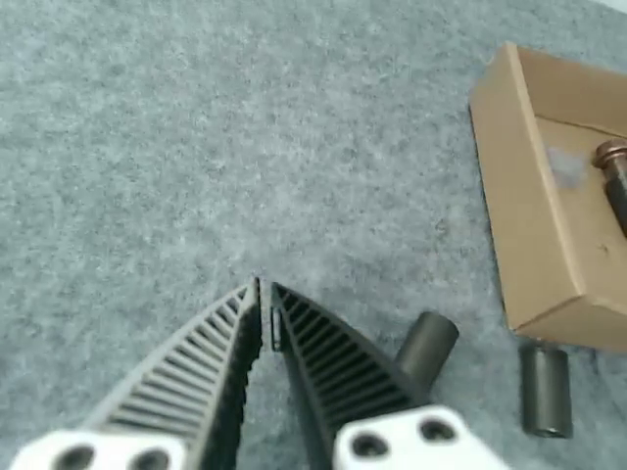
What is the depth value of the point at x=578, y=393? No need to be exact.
The point at x=578, y=393 sits about 189 millimeters away.
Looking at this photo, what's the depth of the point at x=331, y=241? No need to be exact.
196 millimeters or so.
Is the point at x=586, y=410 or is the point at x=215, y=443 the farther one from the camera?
The point at x=586, y=410 is deeper.
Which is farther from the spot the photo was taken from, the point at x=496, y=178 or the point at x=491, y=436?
The point at x=496, y=178 sits farther back.
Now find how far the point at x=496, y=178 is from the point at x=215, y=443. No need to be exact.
~189 millimeters
